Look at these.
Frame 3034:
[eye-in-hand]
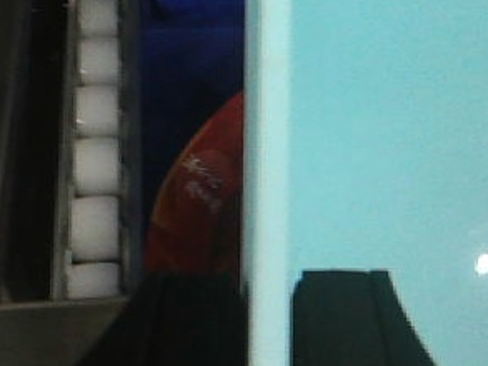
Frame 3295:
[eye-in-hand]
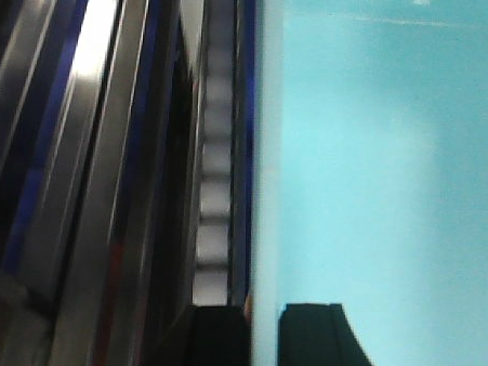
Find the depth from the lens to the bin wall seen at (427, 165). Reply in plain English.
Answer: 20.7 cm, roughly.
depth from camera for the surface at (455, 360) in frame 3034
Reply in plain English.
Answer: I'd say 19.1 cm.
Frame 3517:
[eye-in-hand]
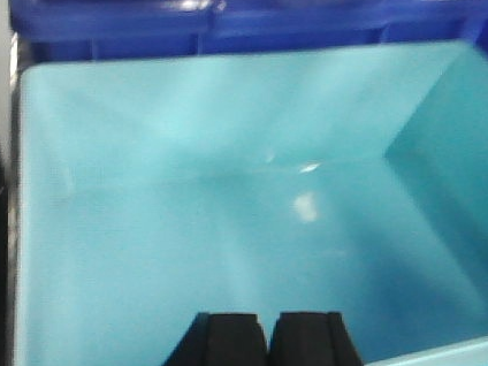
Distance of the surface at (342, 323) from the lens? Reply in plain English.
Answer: It's roughly 10.6 cm from the lens.
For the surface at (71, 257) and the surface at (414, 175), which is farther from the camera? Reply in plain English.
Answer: That's the surface at (414, 175).
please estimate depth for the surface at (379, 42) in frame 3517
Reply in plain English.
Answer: 40.5 cm.
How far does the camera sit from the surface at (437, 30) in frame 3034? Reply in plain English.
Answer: About 20.8 cm from the camera.
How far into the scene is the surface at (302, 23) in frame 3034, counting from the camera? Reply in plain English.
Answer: It's about 21.3 cm away.
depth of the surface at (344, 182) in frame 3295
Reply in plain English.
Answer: Its depth is about 21.1 cm.
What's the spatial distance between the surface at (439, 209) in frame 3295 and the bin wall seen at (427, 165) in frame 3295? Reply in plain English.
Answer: roughly 1.8 cm
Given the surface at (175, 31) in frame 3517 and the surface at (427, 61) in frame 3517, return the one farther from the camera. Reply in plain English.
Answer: It's the surface at (427, 61) in frame 3517.
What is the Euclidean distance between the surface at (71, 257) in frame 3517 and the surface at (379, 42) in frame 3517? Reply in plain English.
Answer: roughly 25.8 cm
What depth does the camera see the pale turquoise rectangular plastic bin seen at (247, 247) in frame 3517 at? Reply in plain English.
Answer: 39.3 cm, roughly.
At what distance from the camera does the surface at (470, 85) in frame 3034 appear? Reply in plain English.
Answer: It's about 20.6 cm away.
